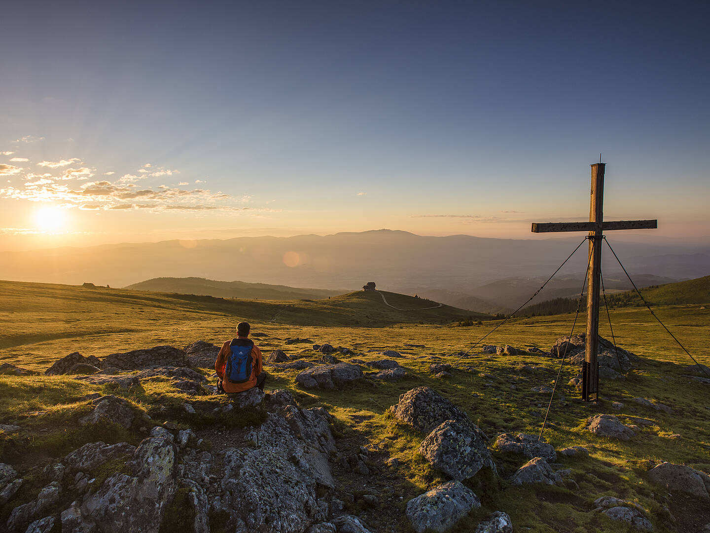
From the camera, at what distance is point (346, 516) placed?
7609mm

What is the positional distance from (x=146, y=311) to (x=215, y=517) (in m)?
56.8

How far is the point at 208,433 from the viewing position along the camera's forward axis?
924cm

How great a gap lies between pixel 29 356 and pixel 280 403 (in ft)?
80.4

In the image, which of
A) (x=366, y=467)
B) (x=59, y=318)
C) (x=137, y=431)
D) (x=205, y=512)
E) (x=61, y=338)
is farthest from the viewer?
(x=59, y=318)

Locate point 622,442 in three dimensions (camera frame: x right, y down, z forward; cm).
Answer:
(968, 638, 1240)

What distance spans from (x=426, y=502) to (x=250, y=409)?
5.19 meters

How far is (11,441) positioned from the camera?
23.2ft

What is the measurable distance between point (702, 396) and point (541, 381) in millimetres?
7753

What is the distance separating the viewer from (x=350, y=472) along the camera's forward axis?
389 inches

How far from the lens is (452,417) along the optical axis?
11813mm

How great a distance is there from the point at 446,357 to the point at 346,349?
7.60 metres

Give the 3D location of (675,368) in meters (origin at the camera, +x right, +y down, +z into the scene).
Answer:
(20.92, 6.69, 22.30)

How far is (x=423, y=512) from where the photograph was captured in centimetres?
770

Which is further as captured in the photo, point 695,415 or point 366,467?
point 695,415

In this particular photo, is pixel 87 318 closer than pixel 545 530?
No

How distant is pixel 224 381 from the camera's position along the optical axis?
1084 cm

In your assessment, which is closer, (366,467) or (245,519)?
(245,519)

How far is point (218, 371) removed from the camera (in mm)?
10879

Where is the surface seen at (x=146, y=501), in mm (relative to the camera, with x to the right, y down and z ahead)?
(-3789, 4289, 6475)

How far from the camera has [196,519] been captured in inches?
258

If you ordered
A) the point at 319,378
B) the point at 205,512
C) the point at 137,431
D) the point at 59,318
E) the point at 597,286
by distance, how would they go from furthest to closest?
the point at 59,318 > the point at 319,378 > the point at 597,286 > the point at 137,431 > the point at 205,512

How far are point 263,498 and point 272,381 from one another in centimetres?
1111
